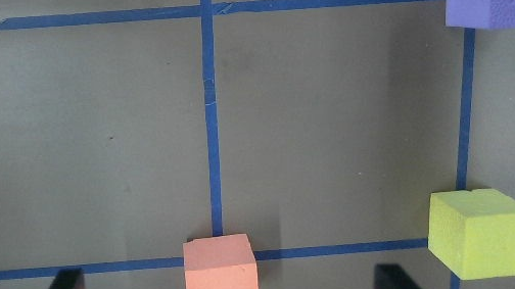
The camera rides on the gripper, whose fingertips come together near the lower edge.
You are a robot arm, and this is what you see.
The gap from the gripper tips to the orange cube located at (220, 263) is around 10.2 inches.
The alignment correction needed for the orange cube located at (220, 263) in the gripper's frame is 0.5 inches to the right and 4.1 inches down.
